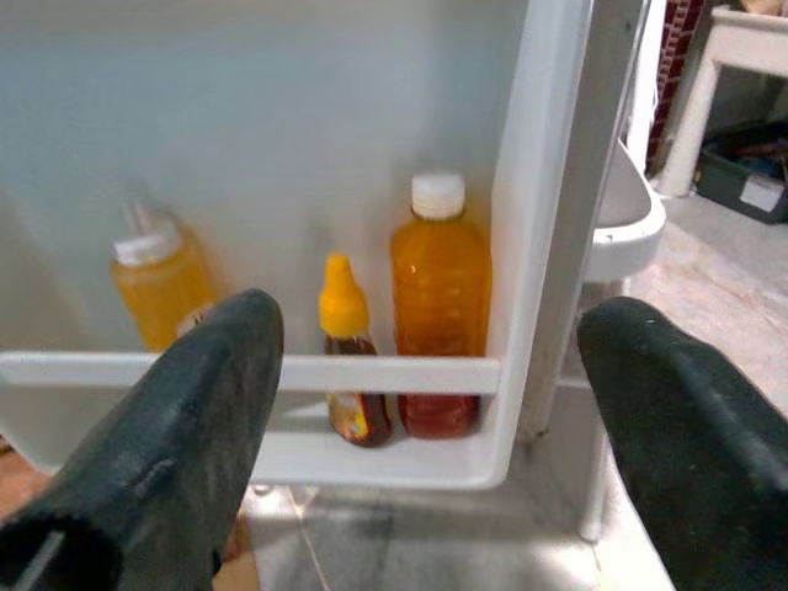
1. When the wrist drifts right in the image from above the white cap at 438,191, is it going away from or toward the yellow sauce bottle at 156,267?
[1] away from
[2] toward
[1] away from
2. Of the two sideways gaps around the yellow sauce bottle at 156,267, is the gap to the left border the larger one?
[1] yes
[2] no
[2] no
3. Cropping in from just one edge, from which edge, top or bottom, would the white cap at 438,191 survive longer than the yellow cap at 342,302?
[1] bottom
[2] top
[1] bottom
